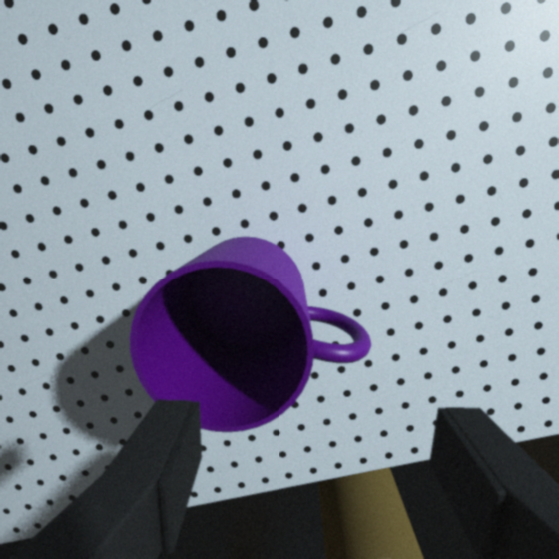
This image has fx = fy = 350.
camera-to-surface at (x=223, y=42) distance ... 22.0 cm.
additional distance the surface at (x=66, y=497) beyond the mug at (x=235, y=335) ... 4.3 cm.
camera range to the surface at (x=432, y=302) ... 25.5 cm.
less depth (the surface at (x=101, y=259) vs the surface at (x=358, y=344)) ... The surface at (x=358, y=344).
